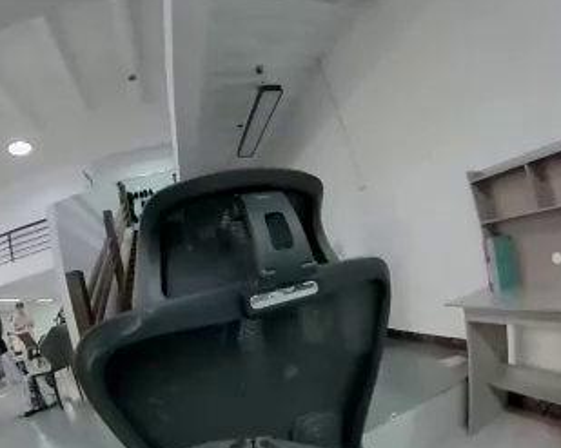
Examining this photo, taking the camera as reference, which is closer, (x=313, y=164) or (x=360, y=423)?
(x=360, y=423)

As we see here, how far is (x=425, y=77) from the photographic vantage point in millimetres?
1609

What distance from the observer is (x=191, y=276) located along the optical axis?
0.34 m

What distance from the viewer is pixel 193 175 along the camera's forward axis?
372.5cm

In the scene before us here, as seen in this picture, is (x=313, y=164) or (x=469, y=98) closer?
(x=469, y=98)

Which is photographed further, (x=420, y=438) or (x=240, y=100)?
(x=240, y=100)

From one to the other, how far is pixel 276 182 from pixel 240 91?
8.986 feet

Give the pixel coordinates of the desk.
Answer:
(549, 301)

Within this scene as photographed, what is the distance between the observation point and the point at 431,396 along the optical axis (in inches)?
41.88

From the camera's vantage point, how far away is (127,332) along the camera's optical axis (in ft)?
0.83

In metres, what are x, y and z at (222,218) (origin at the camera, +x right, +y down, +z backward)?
(-0.074, -0.008, -0.354)

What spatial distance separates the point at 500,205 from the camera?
1.24m

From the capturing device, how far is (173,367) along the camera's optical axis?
0.924 ft

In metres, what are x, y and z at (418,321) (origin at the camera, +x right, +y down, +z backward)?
(1.054, 0.681, -1.876)

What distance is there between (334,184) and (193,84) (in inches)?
58.96

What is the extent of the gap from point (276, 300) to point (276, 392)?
18.1cm

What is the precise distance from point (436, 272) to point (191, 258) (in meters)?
1.81

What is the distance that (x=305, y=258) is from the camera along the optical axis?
1.093ft
